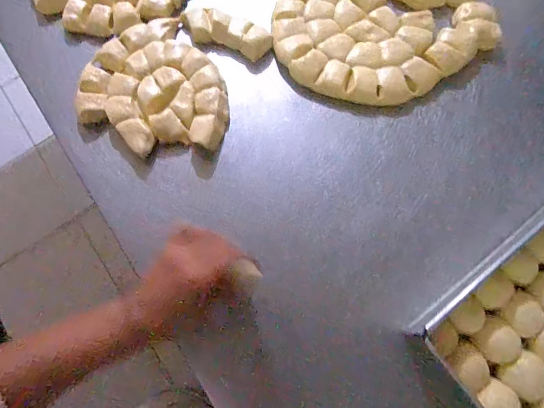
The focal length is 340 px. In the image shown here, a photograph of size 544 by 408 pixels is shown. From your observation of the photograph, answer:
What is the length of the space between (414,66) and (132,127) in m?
0.394

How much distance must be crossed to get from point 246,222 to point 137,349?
0.577 feet

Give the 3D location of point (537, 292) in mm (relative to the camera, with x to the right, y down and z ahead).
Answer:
(277, 93, 368)

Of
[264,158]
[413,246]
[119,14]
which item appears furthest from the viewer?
[119,14]

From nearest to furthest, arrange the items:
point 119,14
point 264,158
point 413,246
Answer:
point 413,246, point 264,158, point 119,14

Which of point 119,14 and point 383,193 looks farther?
point 119,14

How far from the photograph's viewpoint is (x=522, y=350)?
35.6 cm

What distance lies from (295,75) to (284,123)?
7.5 centimetres

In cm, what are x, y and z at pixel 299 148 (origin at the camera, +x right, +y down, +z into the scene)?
(3.7, -7.6, 45.6)

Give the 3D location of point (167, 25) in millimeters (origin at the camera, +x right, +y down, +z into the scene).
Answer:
(-161, -273, 504)

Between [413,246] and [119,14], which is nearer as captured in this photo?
[413,246]

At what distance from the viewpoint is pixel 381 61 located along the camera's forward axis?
47.7cm

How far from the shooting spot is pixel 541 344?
356 millimetres

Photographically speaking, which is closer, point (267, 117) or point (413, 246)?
point (413, 246)

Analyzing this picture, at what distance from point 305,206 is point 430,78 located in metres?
0.255

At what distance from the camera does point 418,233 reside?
413mm

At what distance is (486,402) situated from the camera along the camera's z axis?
1.122ft

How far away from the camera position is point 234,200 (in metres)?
0.424

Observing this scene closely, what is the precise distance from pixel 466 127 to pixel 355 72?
17.1 centimetres

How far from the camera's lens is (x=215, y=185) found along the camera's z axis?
43.5cm

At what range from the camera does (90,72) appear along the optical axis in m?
0.461

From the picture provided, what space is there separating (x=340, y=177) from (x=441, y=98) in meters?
0.193

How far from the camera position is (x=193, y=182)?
43.6 cm
